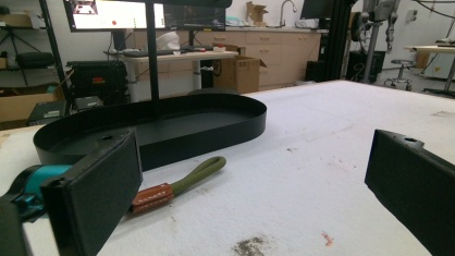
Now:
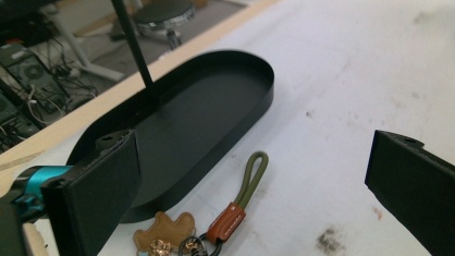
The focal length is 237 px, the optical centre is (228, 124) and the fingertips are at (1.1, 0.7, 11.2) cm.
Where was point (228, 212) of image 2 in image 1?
[155, 188]
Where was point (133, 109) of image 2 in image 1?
[134, 116]
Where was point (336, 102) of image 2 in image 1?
[324, 148]
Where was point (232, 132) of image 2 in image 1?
[201, 135]
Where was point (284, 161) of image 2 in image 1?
[243, 174]
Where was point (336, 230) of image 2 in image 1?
[266, 241]
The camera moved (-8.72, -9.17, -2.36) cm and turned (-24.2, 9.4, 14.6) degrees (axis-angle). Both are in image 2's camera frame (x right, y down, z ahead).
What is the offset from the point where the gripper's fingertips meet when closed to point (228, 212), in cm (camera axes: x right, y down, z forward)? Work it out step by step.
Same point in image 1: (155, 188)
Lens distortion: small
Corrected for the turn = (155, 188) rotated by (24.2, -9.4, -14.6) degrees = (120, 110)
Disparity in x = 120 - 228 = -108 px
Pixels from centre = 120 - 228 = -108 px
Depth = (focal length × move right - pixels from centre × move ahead) / disparity = (237 × (-8.72) - (-108) × (-2.36)) / (-108) = (-2066.64 - 254.88) / (-108) = -2321.52 / (-108) = 21.5 cm
Right of the camera = (x - centre x) × depth / focal length = (228 - 228) × 21.5 / 237 = 0.0 cm
Down from the camera = (y - centre y) × depth / focal length = (212 - 124) × 21.5 / 237 = 8.0 cm
Offset = (right, down, depth) - fingertips = (0.0, 8.0, 21.5) - (1.1, 0.7, 11.2) = (-1.1, 7.3, 10.3) cm
Between the fingers? no
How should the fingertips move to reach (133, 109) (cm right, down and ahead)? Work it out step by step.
Same point in image 1: (134, 116)
Lens distortion: small
Corrected for the turn = (134, 116) rotated by (24.2, -9.4, -14.6) degrees = (61, 39)
Disparity in x = 61 - 133 = -72 px
Pixels from centre = 61 - 228 = -167 px
Depth = (focal length × move right - pixels from centre × move ahead) / disparity = (237 × (-8.72) - (-167) × (-2.36)) / (-72) = (-2066.64 - 394.12) / (-72) = -2460.76 / (-72) = 34.2 cm
Right of the camera = (x - centre x) × depth / focal length = (133 - 228) × 34.2 / 237 = -13.7 cm
Down from the camera = (y - centre y) × depth / focal length = (109 - 124) × 34.2 / 237 = -2.2 cm
Offset = (right, down, depth) - fingertips = (-13.7, -2.2, 34.2) - (1.1, 0.7, 11.2) = (-14.8, -2.9, 23.0) cm
Between the fingers? no
